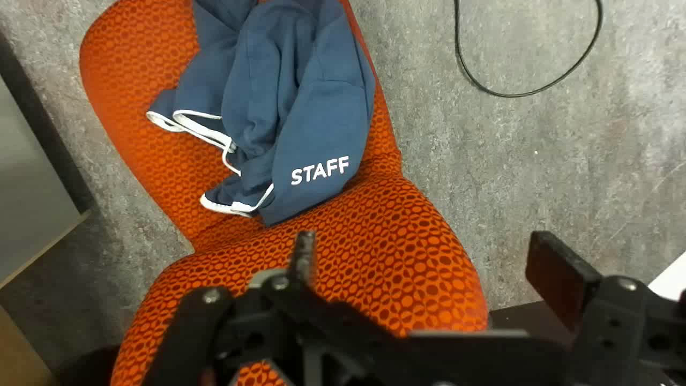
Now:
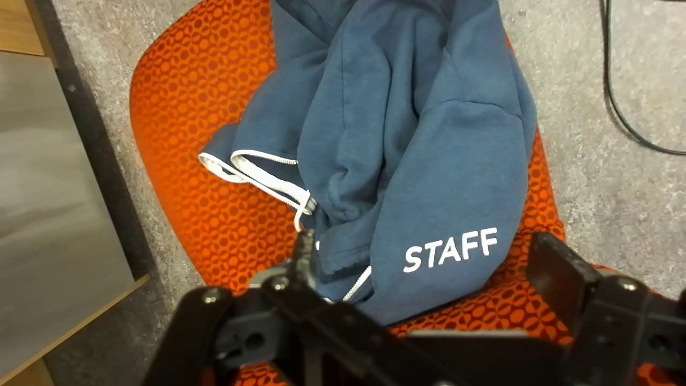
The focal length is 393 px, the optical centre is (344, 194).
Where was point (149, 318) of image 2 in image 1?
[95, 247]
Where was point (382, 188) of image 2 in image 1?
[278, 134]
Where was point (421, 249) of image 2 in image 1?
[301, 170]
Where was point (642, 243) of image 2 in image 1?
[481, 162]
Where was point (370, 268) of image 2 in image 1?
[272, 184]
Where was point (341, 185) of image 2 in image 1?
[251, 134]
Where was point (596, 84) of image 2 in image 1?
[449, 43]
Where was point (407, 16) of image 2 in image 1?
[290, 18]
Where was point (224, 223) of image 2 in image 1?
[169, 161]
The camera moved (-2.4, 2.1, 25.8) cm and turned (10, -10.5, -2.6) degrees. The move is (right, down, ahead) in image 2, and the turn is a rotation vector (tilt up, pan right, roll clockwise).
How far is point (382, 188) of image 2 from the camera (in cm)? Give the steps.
In image 1: (278, 134)
Lens distortion: small
Corrected for the turn = (278, 134) rotated by (-10, 10.5, 2.6) degrees = (352, 202)
Disparity in x = 352 - 382 = -30 px
Pixels from centre = 352 - 344 = 8 px
Depth = (focal length × move right - pixels from centre × move ahead) / disparity = (393 × (-2.4) - 8 × 25.8) / (-30) = (-943.2 - 206.4) / (-30) = -1149.6 / (-30) = 38.3 cm
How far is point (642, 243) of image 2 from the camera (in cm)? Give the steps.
In image 1: (481, 162)
Lens distortion: small
Corrected for the turn = (481, 162) rotated by (-10, 10.5, 2.6) degrees = (569, 240)
Disparity in x = 569 - 642 = -73 px
Pixels from centre = 569 - 344 = 225 px
Depth = (focal length × move right - pixels from centre × move ahead) / disparity = (393 × (-2.4) - 225 × 25.8) / (-73) = (-943.2 - 5805) / (-73) = -6748.2 / (-73) = 92.4 cm
